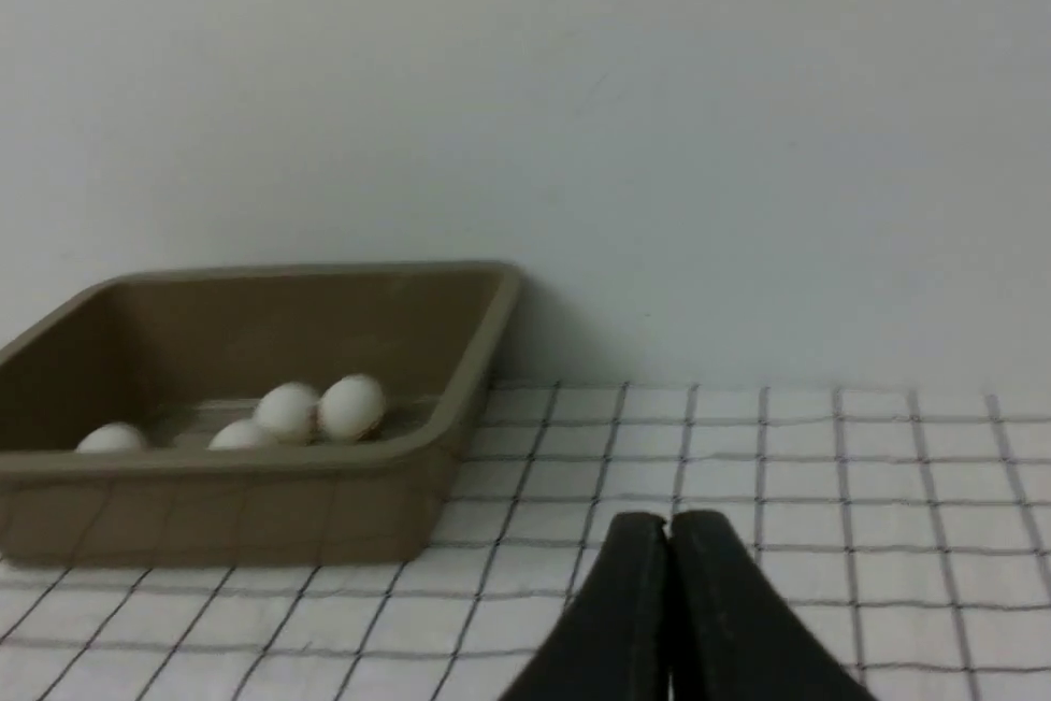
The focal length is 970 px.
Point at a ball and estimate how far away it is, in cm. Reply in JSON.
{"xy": [351, 409], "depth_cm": 61.8}
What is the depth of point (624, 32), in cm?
57.1
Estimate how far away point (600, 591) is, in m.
0.094
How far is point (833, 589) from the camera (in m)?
0.488
